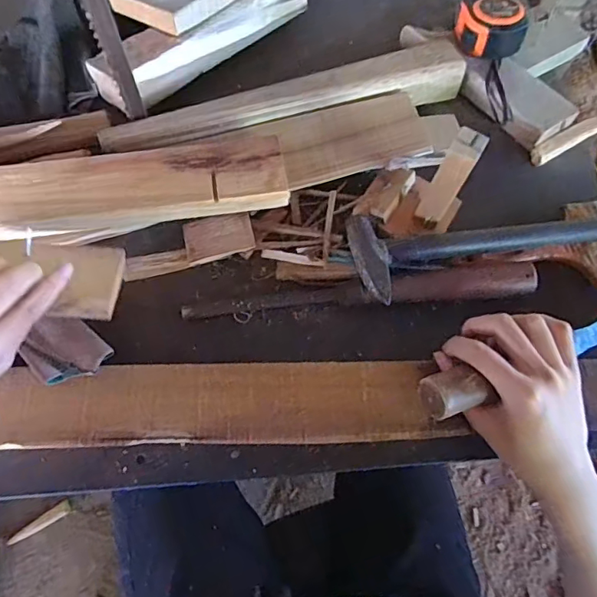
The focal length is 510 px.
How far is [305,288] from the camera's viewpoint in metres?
0.443

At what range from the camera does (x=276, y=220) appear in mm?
467

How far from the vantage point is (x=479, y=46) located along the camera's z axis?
1.706 ft

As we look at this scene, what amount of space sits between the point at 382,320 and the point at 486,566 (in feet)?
2.861

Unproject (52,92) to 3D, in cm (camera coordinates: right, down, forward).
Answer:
(-25.0, -20.9, 51.8)

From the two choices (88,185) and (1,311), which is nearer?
(1,311)

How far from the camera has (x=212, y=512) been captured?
596 millimetres

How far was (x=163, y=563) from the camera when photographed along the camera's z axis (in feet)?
1.826

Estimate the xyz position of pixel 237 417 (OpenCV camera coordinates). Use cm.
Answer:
(-4.5, 8.7, 37.5)

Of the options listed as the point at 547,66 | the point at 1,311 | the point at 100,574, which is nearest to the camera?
the point at 1,311

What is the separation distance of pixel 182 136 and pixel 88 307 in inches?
7.42

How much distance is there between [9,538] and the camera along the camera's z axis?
99.5 centimetres

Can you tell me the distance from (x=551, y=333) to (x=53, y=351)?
14.44 inches

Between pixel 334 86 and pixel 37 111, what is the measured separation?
300 mm

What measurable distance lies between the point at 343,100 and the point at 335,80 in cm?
2.1

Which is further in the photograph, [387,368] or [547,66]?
[547,66]

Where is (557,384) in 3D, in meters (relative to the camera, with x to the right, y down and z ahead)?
(0.173, 0.058, 0.340)

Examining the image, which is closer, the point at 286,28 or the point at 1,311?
the point at 1,311

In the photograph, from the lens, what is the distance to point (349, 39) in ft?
1.935

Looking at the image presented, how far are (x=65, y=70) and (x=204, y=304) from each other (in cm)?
30.4

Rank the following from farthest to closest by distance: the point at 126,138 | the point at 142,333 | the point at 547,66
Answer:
the point at 547,66, the point at 126,138, the point at 142,333

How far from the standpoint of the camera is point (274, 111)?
1.596 feet

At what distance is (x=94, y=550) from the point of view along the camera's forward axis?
3.260 ft
